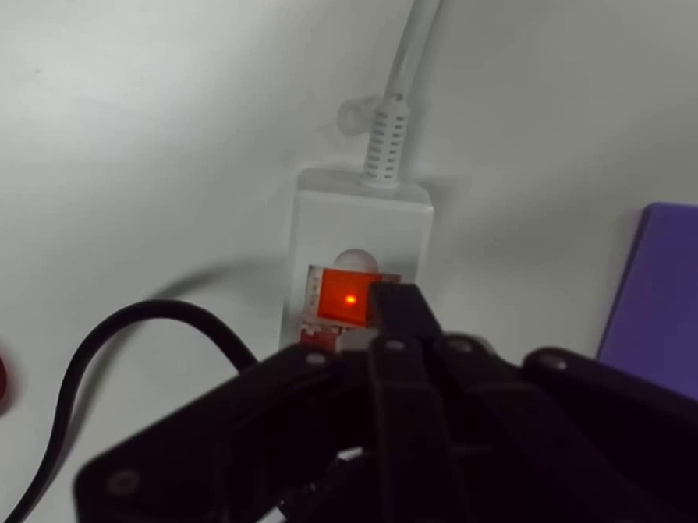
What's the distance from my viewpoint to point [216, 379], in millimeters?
262 mm
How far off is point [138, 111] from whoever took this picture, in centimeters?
22.0 cm
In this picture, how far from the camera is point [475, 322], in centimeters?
25.8 cm
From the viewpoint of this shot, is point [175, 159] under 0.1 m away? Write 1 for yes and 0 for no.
0
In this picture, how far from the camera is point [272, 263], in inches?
9.6 in
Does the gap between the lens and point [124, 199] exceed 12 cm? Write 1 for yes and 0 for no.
1
